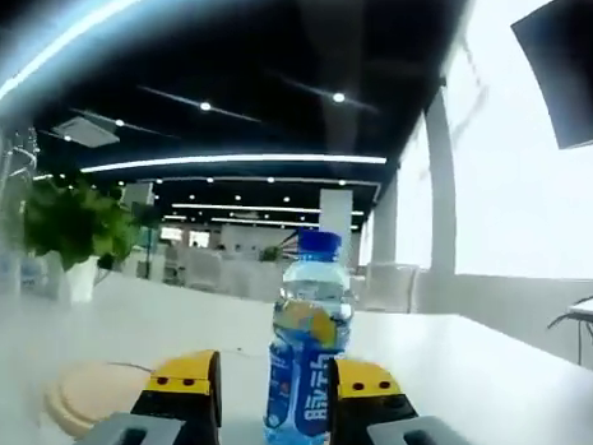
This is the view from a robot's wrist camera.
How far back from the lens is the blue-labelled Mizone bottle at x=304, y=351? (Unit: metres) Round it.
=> 0.20 m
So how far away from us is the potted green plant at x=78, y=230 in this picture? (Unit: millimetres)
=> 467 mm
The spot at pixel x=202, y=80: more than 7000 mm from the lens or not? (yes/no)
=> No
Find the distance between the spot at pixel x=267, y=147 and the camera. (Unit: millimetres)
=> 4100 mm
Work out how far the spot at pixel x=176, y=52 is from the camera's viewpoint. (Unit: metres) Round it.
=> 2.17 m
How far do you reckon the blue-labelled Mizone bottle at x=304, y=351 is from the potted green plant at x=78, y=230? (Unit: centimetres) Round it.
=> 58 cm
